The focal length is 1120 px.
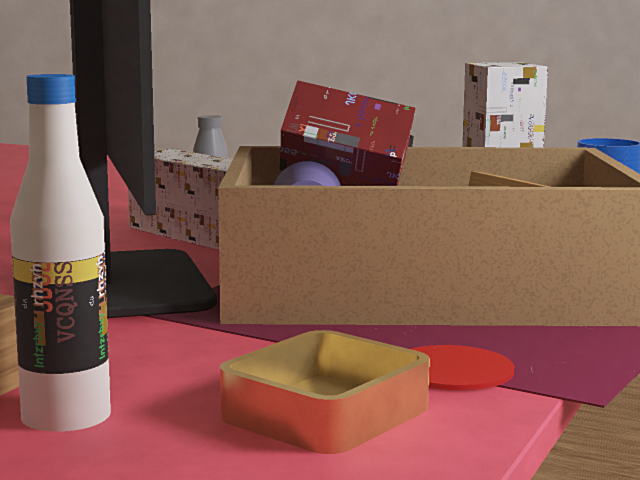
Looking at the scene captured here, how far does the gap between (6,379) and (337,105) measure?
1.519ft

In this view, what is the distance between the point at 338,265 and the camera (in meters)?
0.96

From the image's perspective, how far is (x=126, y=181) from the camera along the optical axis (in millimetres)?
892

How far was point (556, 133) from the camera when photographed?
4285mm

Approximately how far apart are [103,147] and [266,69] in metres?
3.20

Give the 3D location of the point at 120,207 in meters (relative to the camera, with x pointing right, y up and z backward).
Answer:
(-0.266, 0.043, -1.500)

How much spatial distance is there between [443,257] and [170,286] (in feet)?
0.87

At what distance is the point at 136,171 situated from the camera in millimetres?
816

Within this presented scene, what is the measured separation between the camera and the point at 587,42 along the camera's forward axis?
4.21 meters

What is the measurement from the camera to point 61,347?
28.76 inches

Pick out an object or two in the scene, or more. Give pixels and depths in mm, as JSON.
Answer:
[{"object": "bottle", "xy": [59, 271], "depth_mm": 720}, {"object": "tray", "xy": [328, 375], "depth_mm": 843}]

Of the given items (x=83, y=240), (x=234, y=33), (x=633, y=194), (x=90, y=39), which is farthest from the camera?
(x=234, y=33)

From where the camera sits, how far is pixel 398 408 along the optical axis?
753mm

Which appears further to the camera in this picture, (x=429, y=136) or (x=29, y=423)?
(x=429, y=136)

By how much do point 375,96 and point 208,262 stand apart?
309.5 cm

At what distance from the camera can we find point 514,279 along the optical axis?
968mm

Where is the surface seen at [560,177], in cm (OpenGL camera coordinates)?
(25.6, 6.7, -119.8)

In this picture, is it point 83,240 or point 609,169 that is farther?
point 609,169
